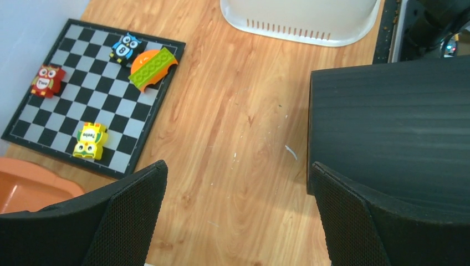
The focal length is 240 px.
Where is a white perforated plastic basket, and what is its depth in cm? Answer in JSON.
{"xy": [322, 22], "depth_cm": 47.2}
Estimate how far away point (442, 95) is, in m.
0.266
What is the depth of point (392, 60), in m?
0.475
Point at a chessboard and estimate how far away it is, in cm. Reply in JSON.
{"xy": [98, 98], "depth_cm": 50.8}
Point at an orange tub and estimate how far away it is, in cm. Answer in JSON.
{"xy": [41, 182], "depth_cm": 37.6}
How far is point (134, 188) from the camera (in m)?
0.105
